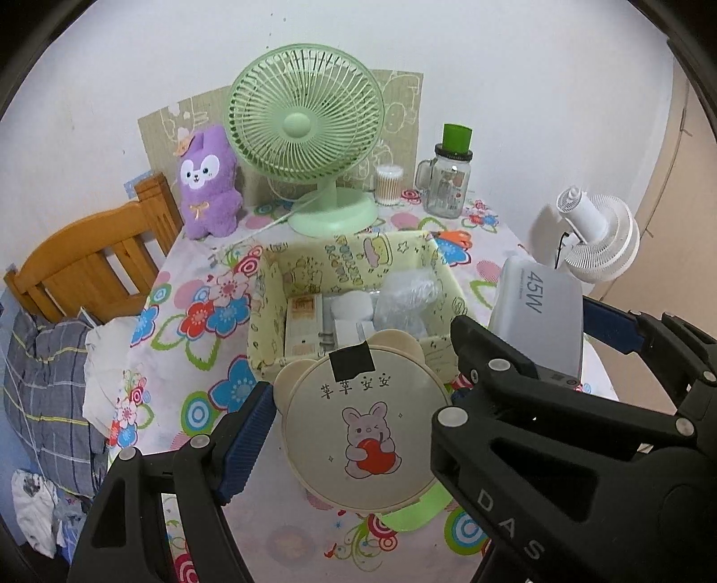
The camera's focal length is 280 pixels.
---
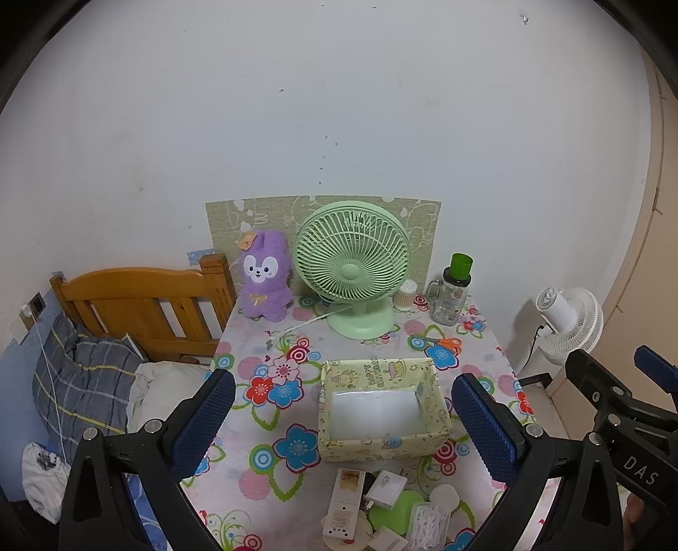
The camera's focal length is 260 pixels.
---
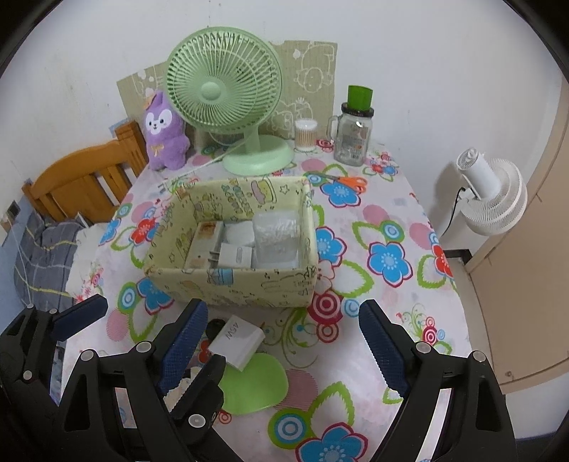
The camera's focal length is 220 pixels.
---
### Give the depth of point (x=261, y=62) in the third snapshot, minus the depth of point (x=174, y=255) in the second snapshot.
-40.1 cm

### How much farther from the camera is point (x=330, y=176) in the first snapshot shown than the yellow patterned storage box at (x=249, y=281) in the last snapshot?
16.2 cm

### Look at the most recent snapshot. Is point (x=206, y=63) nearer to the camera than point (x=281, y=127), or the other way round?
point (x=206, y=63)

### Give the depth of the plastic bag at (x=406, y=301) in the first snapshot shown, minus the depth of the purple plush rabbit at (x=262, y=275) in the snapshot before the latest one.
-31.9 cm

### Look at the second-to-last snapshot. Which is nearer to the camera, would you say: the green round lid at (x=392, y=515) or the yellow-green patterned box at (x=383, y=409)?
the green round lid

